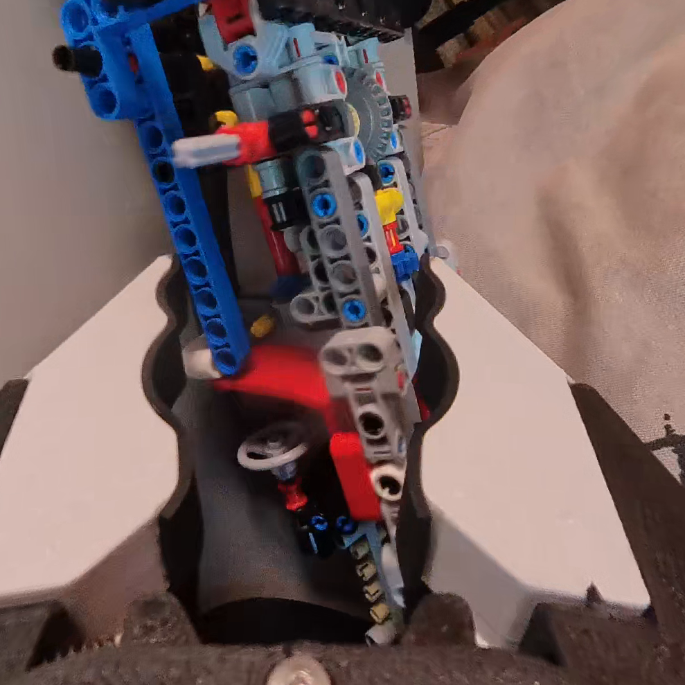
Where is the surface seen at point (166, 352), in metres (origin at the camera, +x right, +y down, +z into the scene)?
(-0.032, 0.001, 0.099)

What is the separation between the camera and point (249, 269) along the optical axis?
167 mm

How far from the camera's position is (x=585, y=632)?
0.063 meters

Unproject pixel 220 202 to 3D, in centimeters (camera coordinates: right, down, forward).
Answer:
(-3.1, -3.6, 13.7)

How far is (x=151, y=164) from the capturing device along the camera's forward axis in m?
0.118

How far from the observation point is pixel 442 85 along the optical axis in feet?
1.177

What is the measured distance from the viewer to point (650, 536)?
0.073 meters

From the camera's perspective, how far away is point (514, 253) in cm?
26.8

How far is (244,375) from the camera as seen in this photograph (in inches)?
5.39

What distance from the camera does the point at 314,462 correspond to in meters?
0.154

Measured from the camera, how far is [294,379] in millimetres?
132
